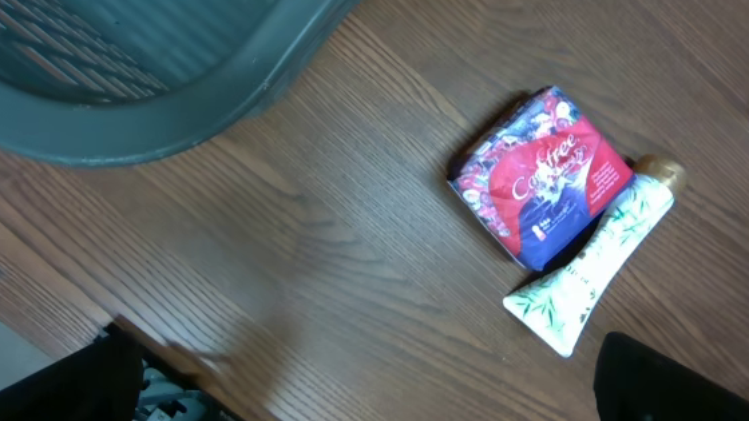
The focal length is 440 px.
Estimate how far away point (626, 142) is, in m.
0.450
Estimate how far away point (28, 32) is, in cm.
24.3
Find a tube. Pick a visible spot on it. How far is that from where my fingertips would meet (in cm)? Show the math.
Where the fingertips would meet: pixel (358, 356), depth: about 9.5 cm
Tube: pixel (554, 304), depth: about 40.1 cm
Forward = object depth - fingertip depth = 40.1 - 9.5 = 30.6 cm
Right of the fingertips: about 17.9 cm
Down from the fingertips: about 6.0 cm
Total distance = sqrt(forward^2 + right^2 + down^2) = sqrt(30.6^2 + 17.9^2 + 6.0^2) = 36.0 cm
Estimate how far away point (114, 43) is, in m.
0.387
